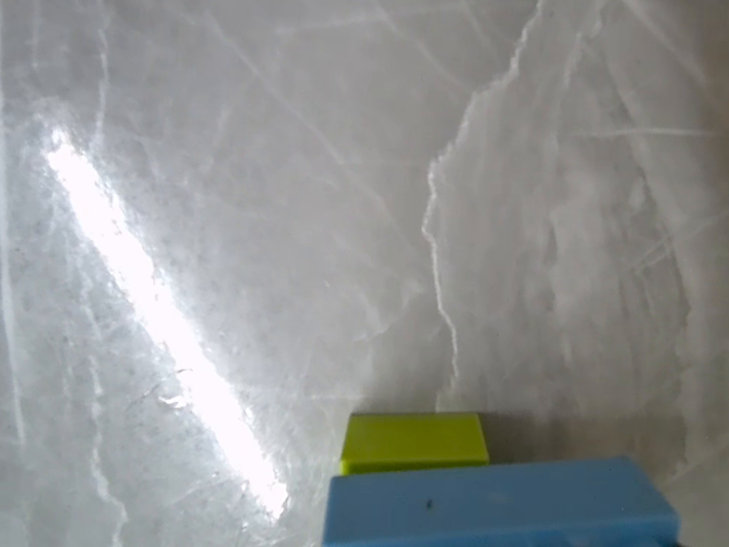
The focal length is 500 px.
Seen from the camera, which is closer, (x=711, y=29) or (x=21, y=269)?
(x=711, y=29)

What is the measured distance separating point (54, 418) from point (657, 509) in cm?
13.3

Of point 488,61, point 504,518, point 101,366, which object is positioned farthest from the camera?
point 101,366

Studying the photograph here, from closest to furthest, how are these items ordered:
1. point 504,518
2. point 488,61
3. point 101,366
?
point 504,518, point 488,61, point 101,366

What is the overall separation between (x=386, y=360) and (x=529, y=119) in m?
0.060

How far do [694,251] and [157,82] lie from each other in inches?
4.77

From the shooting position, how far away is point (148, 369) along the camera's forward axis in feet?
0.406

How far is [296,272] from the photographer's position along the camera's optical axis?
0.116 metres

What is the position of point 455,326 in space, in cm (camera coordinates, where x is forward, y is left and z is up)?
(11.5, -2.2, -1.2)

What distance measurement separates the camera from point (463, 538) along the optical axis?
0.080 meters

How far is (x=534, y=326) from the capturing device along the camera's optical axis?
114mm

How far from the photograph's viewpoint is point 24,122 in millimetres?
114

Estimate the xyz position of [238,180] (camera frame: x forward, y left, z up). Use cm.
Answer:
(11.3, 2.5, 1.8)

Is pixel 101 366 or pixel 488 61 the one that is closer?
pixel 488 61

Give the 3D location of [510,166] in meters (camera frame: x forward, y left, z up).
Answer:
(0.107, -0.032, 0.022)

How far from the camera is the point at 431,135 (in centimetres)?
10.7

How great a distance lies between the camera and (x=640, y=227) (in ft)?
0.351

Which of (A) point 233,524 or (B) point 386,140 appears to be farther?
(A) point 233,524

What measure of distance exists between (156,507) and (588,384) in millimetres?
112

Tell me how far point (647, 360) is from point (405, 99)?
0.081 meters

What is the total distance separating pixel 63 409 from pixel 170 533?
38mm

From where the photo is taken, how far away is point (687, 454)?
11.7 centimetres

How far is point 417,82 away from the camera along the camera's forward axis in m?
0.105
